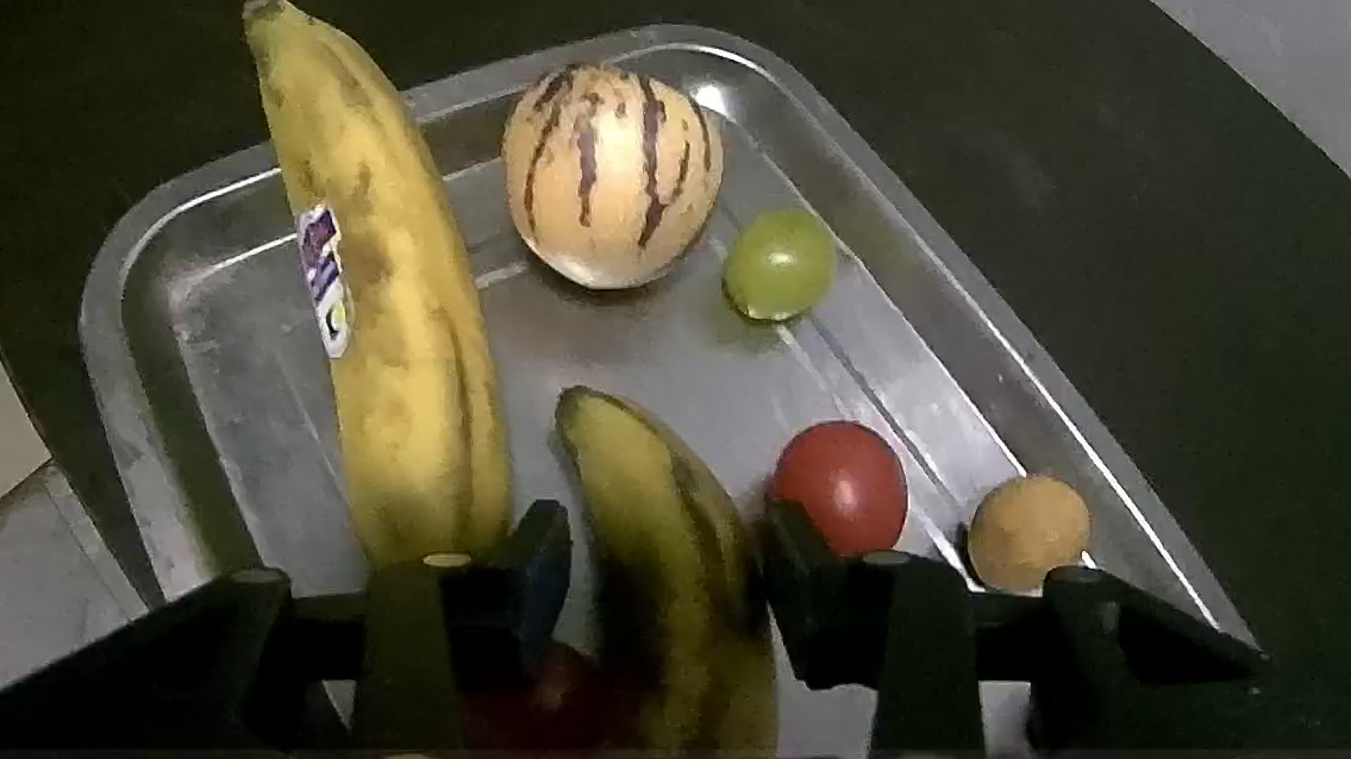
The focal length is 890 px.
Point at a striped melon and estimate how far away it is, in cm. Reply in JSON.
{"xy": [613, 175], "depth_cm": 18.0}
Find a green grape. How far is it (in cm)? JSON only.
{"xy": [780, 264], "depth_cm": 21.1}
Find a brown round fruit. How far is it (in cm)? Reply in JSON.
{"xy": [1030, 532], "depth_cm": 17.9}
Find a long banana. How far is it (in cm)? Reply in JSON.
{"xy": [387, 294], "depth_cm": 16.8}
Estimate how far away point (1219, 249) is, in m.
0.29
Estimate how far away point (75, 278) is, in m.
0.19
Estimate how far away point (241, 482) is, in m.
0.17
